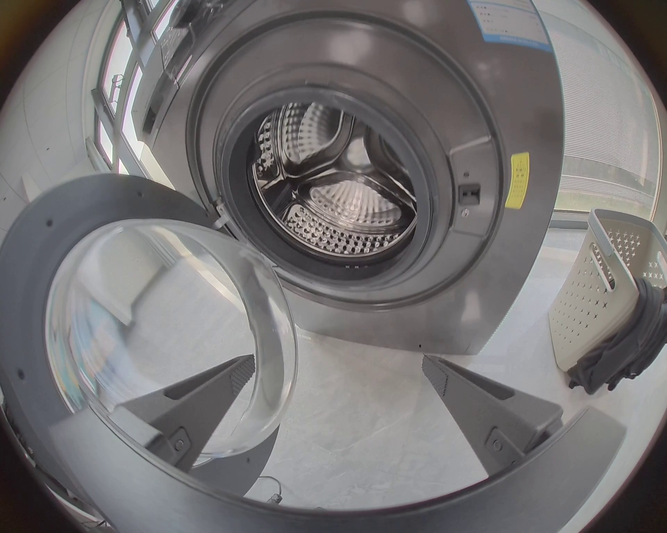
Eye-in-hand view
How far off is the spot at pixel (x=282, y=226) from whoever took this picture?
38.2cm
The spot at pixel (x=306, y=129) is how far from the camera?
41.5cm
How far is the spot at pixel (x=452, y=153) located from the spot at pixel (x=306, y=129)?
43.6cm
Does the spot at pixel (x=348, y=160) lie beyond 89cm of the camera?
No
